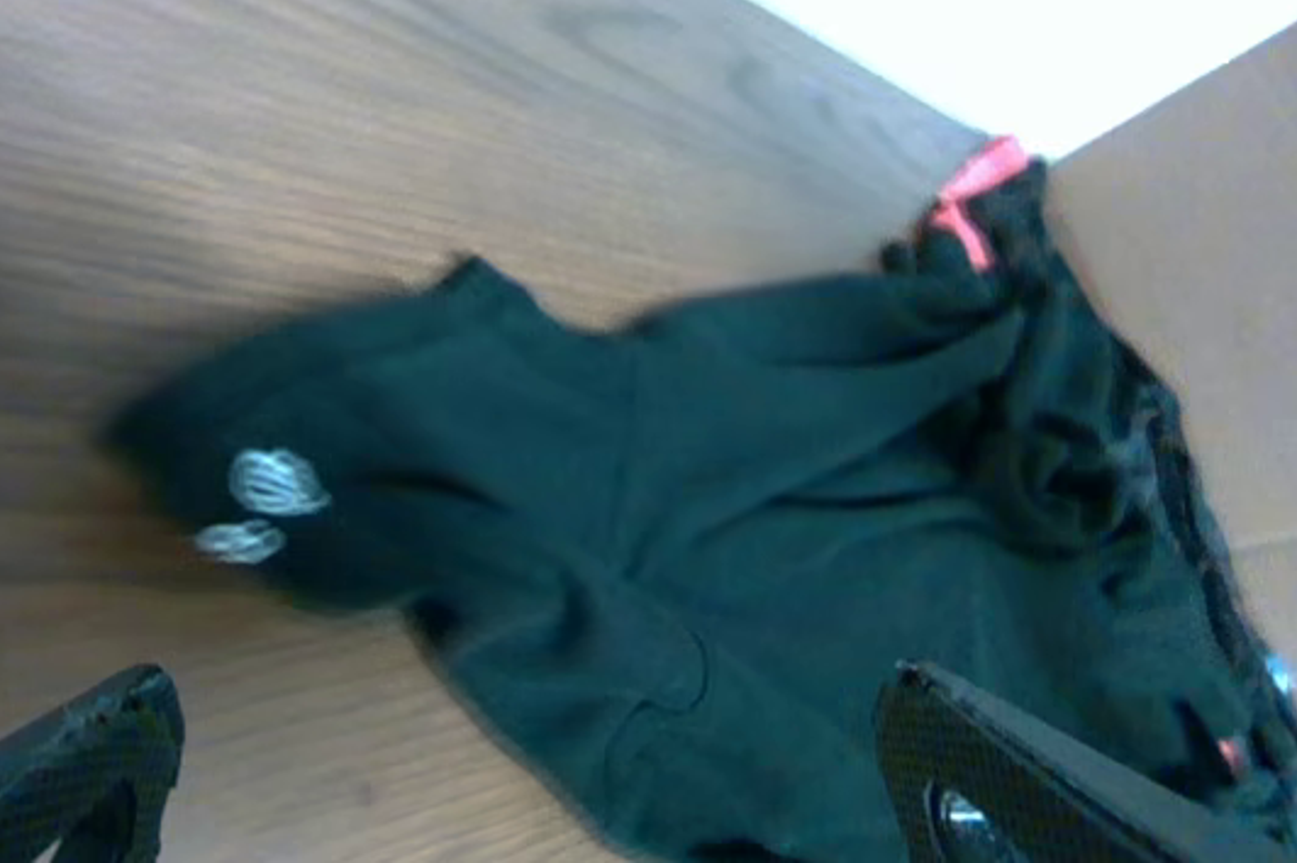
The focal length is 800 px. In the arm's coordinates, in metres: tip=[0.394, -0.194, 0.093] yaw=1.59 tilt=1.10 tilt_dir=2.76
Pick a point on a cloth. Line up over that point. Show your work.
Cloth: at (774, 493)
Going straight down, the gripper lands at: (235, 767)
Gap right in the image ≈ 0.168 m
Gap up in the image ≈ 0.101 m
Image right, in the arm's axes = (cos(yaw), sin(yaw)) = (cos(1.59), sin(1.59)) = (-0.019, 1.000)
Image up, in the arm's axes = (-sin(yaw), cos(yaw)) = (-1.000, -0.019)
Move = gap right · image right + gap up · image up = 0.168 · (-0.019, 1.000) + 0.101 · (-1.000, -0.019) = (-0.104, 0.166) m
Goal = tip + move = (0.394, -0.194) + (-0.104, 0.166) = (0.290, -0.028) m
Distance to move = √((-0.104)² + 0.166²) = 0.196 m
Lined up before the move (within 0.02 m)? 0.196 ≥ 0.02, so no
